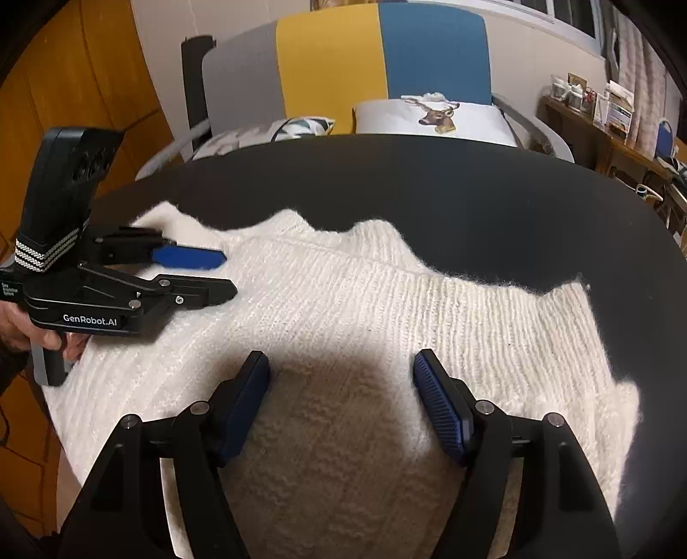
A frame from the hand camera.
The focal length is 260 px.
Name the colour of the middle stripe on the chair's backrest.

The middle stripe is yellow.

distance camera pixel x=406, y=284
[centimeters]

14.6

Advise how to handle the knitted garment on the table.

Pinch a fold of the fabric gently and lift it slowly so the knit doesn't snag or stretch.

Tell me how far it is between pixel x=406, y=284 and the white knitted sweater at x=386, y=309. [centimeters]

2.1

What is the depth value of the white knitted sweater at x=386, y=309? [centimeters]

13.7

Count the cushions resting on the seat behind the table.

There are two cushions on the seat.

